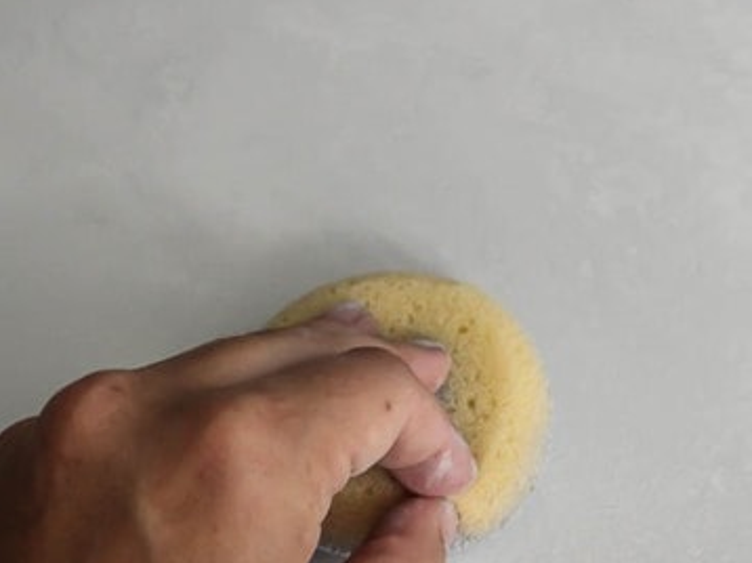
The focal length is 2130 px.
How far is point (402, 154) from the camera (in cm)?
67.0
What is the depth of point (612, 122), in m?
0.672
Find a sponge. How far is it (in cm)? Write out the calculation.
Position in the image: (467, 393)
Endpoints: (414, 274), (486, 532)
Size in the image = √((486 - 414)² + (532 - 274)²) = 268 px
True size ≈ 8.0 cm
Depth = focal length · true size / size in the image = 2130 · 8.0 / 268 = 63.6 cm
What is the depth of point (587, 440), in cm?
63.5
